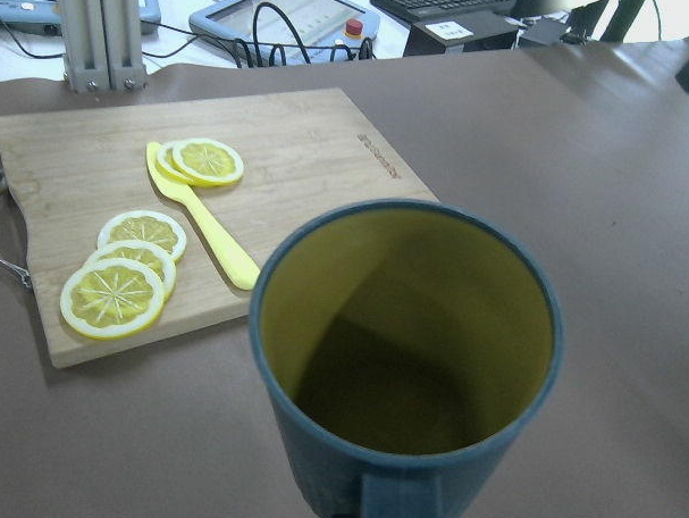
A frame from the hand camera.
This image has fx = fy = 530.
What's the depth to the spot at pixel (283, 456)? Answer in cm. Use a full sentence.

The spot at pixel (283, 456) is at a depth of 30.7 centimeters.

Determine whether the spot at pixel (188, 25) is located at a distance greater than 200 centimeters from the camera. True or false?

false

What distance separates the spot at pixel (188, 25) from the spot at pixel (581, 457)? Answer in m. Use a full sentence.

The spot at pixel (188, 25) and the spot at pixel (581, 457) sit about 0.791 meters from each other.

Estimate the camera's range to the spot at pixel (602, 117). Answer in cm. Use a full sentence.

The depth of the spot at pixel (602, 117) is 72.9 centimeters.

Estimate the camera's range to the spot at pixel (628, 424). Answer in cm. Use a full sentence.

Relative to the camera, the spot at pixel (628, 424) sits at a depth of 37.9 centimeters.

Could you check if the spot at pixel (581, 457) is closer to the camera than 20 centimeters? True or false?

false

